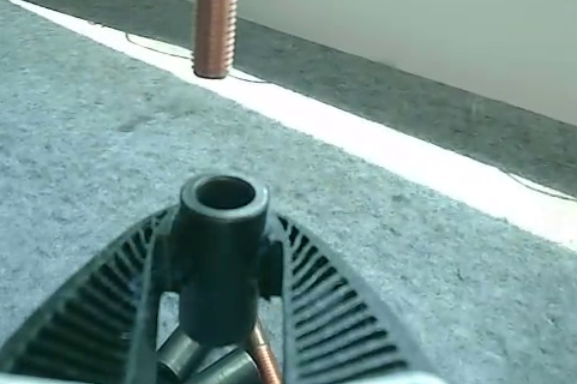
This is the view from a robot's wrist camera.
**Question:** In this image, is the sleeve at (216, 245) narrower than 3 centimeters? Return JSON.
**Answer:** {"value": true}

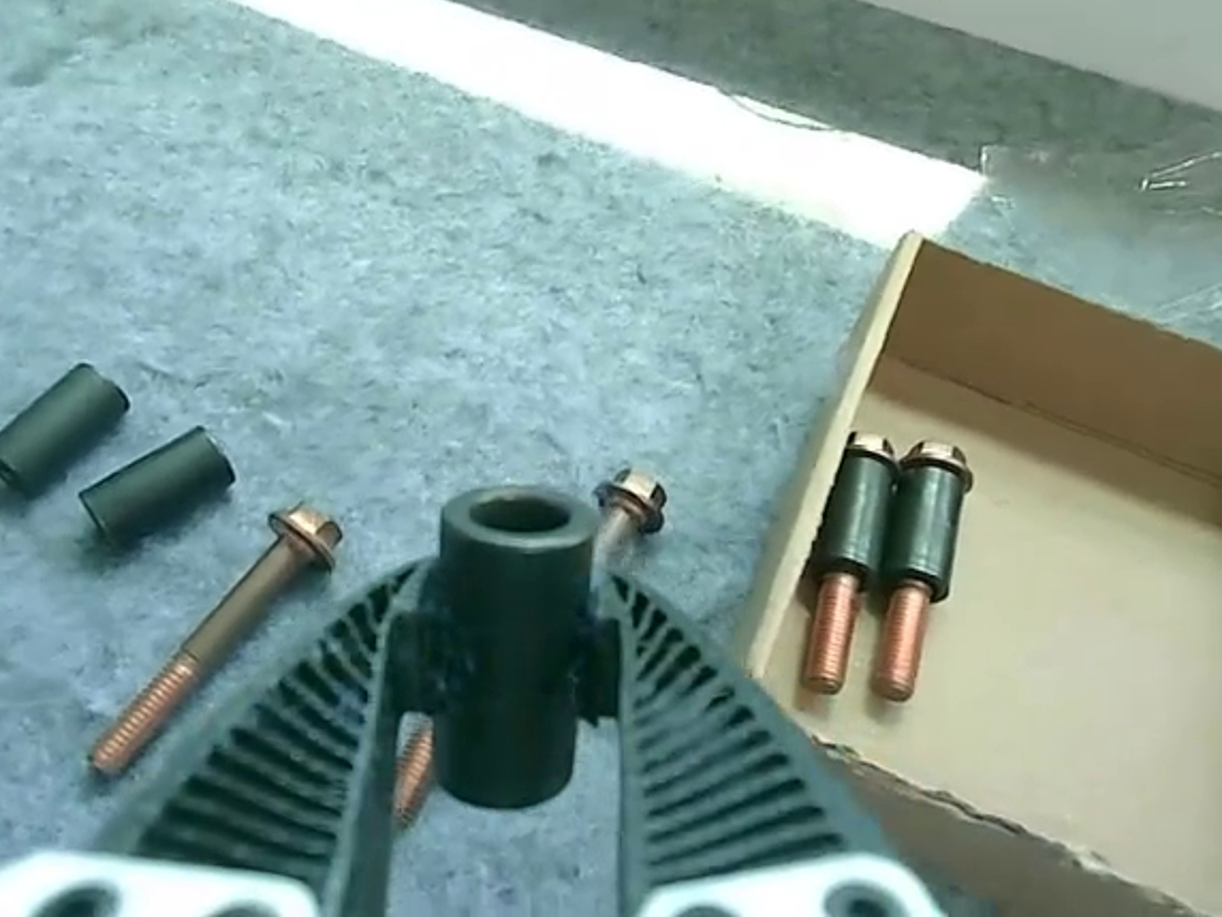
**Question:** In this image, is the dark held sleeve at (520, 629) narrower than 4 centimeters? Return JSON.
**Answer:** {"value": true}

